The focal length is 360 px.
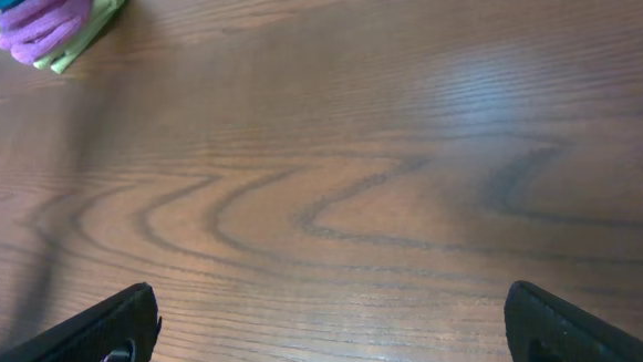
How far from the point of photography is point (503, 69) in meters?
0.257

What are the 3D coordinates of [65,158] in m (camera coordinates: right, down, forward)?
(-0.335, -0.029, 0.470)

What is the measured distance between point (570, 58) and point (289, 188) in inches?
8.84

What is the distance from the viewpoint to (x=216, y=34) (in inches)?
16.64

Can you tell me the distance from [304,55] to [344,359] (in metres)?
0.266

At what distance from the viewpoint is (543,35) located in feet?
0.831

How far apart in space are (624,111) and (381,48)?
7.09 inches

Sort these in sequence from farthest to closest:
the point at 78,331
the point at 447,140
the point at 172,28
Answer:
1. the point at 172,28
2. the point at 447,140
3. the point at 78,331

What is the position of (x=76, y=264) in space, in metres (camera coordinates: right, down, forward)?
(-0.264, 0.090, 0.387)

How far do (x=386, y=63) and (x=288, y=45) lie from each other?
113mm

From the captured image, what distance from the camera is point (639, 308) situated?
0.596ft

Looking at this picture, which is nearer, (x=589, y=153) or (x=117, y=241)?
(x=589, y=153)

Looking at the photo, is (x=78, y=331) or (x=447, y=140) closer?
(x=78, y=331)

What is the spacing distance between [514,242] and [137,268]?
324 mm

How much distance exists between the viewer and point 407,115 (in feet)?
0.912

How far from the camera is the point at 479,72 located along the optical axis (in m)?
0.265

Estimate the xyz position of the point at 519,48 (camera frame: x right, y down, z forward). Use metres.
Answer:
(0.144, -0.097, 0.258)

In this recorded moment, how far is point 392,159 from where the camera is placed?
27.1 centimetres

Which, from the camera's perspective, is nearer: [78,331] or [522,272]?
[78,331]

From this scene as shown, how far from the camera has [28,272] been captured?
419mm

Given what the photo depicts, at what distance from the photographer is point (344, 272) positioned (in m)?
0.256

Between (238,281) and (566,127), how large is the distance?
0.260m

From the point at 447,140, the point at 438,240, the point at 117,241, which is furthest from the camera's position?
the point at 117,241
